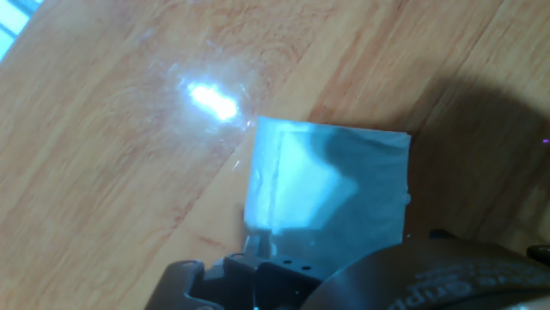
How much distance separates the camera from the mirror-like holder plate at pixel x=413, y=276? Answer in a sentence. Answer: I can't spot any mirror-like holder plate.
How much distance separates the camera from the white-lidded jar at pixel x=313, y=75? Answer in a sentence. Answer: I don't see any white-lidded jar in this image.
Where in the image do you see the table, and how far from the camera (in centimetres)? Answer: x=112, y=154, 27.7 cm
